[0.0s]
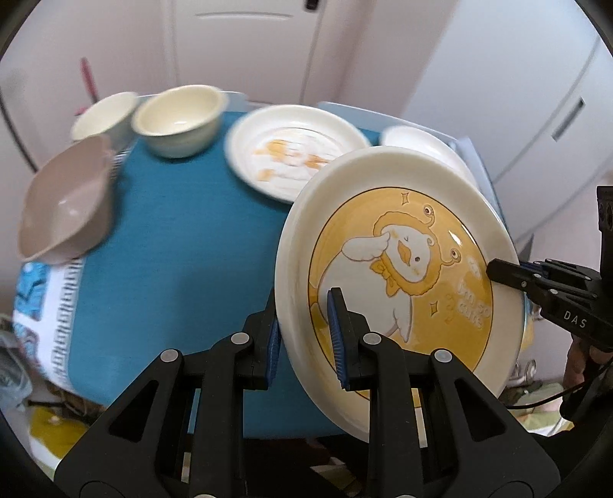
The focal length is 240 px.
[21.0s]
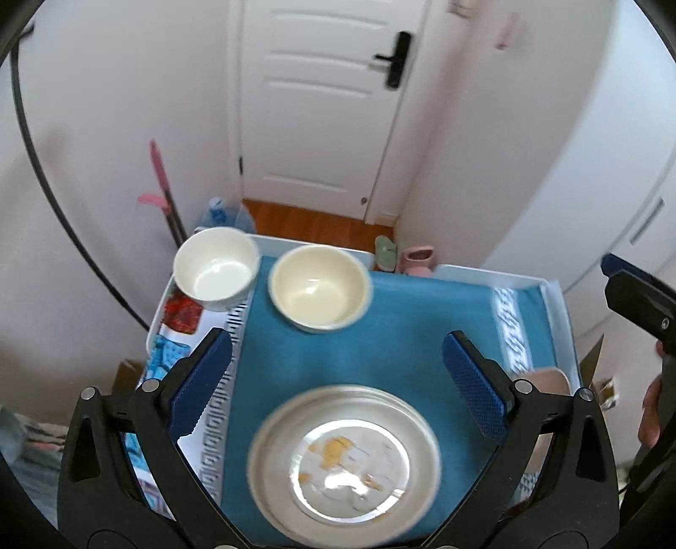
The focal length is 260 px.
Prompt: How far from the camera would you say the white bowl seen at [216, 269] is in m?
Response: Estimated at 0.323 m.

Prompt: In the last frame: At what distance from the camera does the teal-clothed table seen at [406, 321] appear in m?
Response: Estimated at 0.371 m.

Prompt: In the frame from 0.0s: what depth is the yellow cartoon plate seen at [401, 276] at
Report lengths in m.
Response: The depth is 0.153 m.

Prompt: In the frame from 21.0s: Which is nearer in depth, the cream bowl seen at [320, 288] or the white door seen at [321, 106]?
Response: The cream bowl is nearer.

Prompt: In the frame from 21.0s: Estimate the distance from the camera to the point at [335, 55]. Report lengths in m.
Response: I'd say 0.797 m.

